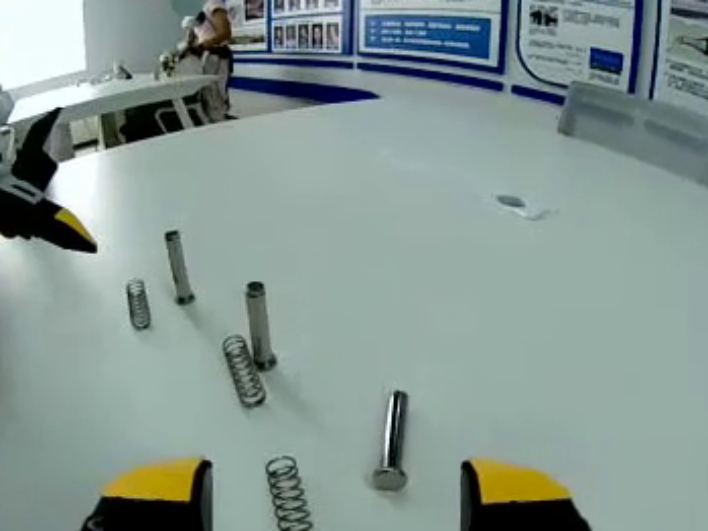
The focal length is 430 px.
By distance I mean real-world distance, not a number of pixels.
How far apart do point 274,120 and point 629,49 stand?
1712 mm

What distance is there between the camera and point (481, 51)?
6.938 ft

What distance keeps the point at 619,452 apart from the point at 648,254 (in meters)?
0.31

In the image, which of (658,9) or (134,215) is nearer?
(134,215)

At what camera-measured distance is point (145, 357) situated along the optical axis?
25.8cm

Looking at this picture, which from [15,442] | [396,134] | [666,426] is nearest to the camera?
[15,442]

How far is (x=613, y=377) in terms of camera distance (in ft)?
0.82

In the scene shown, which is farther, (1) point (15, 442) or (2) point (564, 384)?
(2) point (564, 384)

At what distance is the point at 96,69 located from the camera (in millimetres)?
3473

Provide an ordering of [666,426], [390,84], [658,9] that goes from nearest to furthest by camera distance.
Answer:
[666,426]
[658,9]
[390,84]

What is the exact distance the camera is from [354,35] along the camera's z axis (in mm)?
2753

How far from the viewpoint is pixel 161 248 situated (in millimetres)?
388

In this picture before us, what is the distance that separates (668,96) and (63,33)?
4797mm

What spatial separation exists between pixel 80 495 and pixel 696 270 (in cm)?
58.7

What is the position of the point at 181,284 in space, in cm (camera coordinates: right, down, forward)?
(-13.0, 1.5, 30.6)

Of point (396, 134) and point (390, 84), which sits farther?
point (390, 84)

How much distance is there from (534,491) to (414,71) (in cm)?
276.7

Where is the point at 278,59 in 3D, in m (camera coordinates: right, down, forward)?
(-0.653, -1.828, 3.462)

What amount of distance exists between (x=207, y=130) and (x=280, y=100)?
120.84 inches

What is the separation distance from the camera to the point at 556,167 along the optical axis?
673 millimetres

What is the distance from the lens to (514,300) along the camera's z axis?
326 millimetres

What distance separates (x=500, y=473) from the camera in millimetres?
93

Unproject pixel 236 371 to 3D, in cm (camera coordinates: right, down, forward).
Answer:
(-7.1, 6.5, 24.9)
